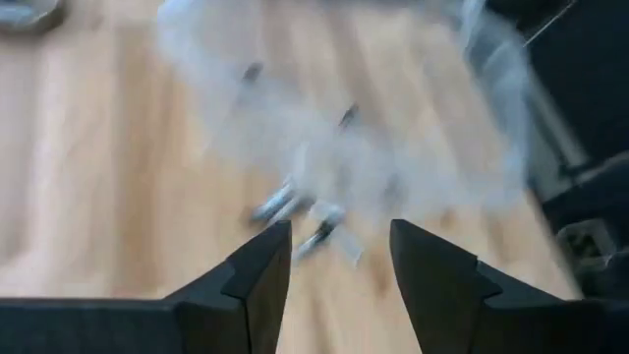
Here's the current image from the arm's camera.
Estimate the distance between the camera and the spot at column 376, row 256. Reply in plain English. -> The depth is 32.2 cm.
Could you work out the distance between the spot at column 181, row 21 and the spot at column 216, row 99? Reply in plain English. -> The distance is about 11.3 cm.
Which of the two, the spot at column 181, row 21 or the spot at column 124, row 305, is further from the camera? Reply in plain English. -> The spot at column 181, row 21.
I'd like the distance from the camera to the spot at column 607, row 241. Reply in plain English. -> Estimated at 37.2 cm.
